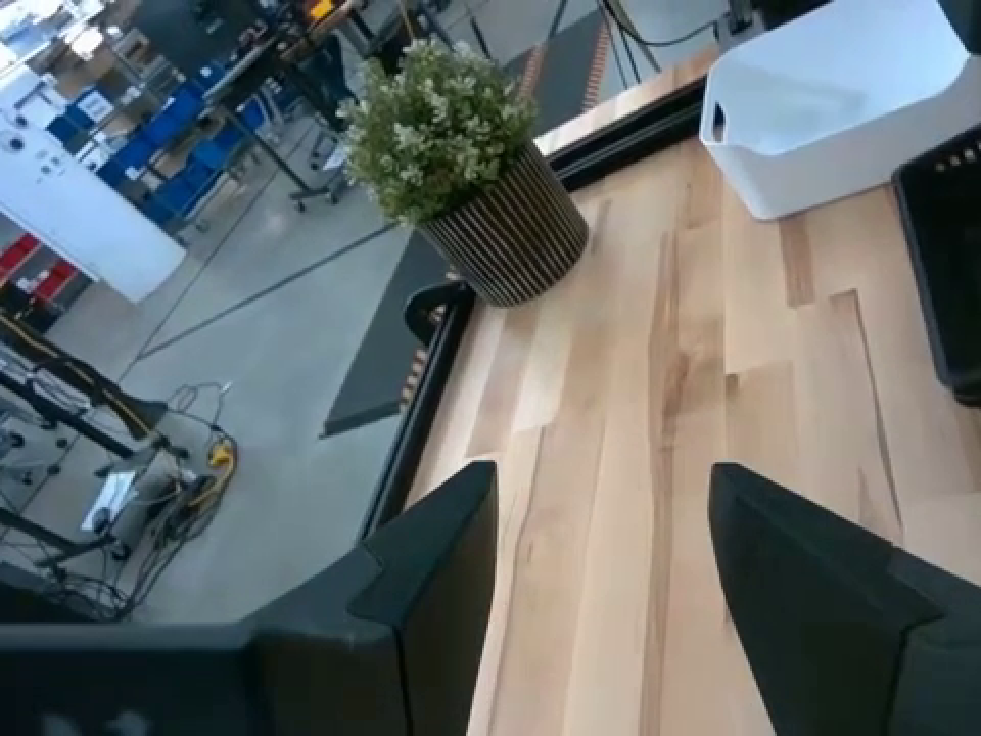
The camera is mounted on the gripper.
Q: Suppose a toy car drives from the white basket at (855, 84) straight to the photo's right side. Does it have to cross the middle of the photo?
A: No
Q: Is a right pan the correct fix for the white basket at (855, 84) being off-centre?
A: Yes
